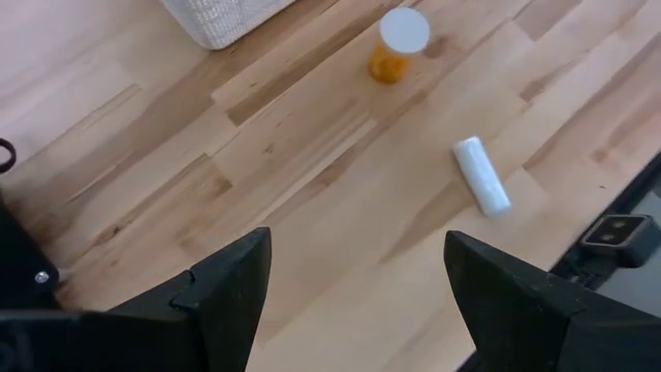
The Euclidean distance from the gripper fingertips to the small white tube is 26.0 cm.
